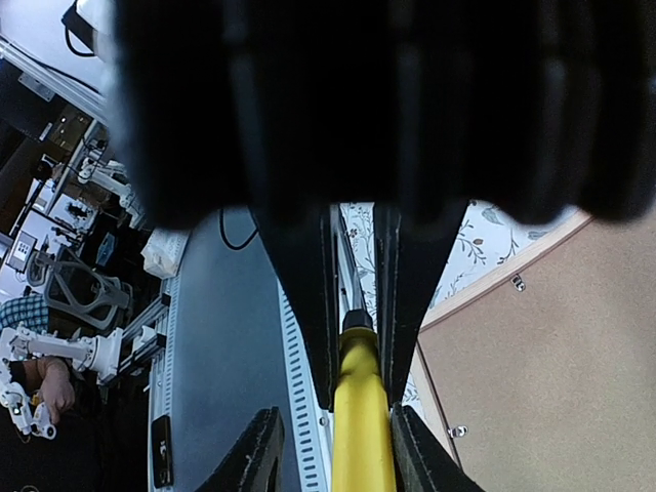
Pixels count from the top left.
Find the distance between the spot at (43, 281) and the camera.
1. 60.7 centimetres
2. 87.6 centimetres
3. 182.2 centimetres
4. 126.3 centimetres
3
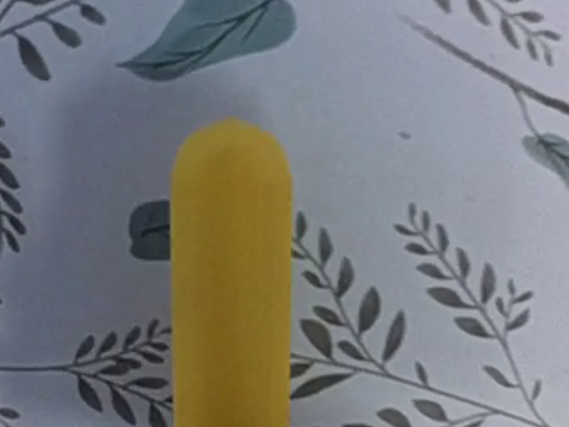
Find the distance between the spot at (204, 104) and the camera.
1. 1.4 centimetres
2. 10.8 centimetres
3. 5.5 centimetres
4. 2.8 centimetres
2
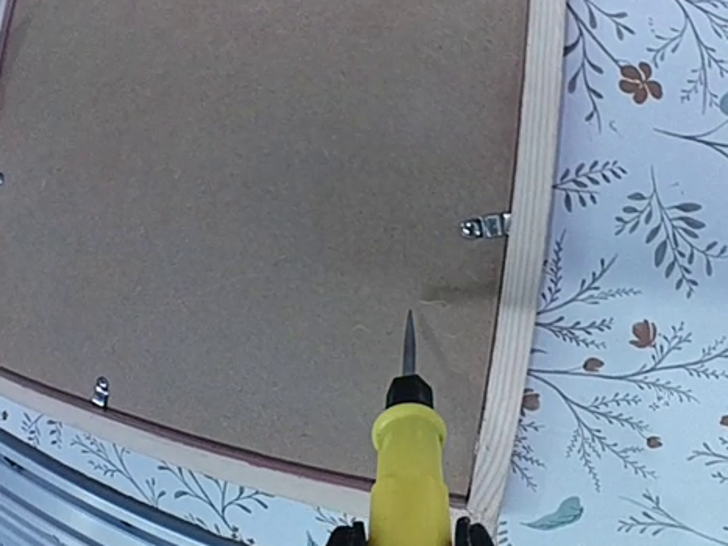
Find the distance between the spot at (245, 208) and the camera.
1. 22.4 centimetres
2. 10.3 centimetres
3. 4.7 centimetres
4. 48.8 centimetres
1
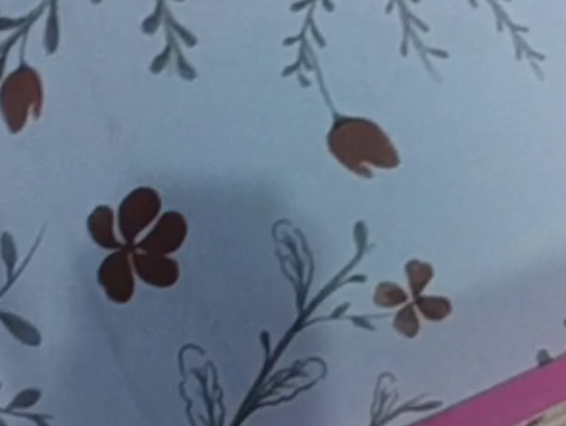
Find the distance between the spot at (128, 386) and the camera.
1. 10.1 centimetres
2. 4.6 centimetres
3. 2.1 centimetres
1
